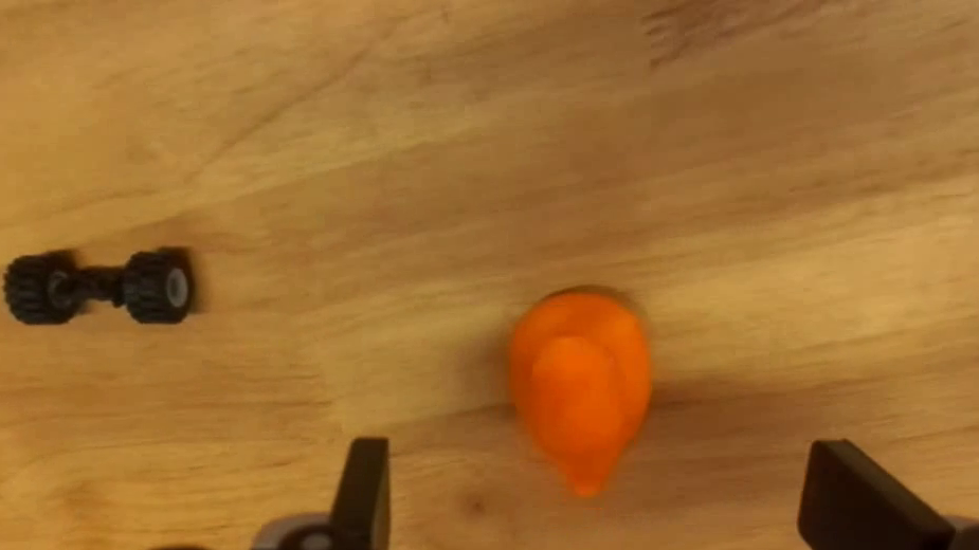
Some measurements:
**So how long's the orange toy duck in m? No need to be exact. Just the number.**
0.06

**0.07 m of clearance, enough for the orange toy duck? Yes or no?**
Yes

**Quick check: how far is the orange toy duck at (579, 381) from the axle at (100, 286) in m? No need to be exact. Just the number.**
0.14

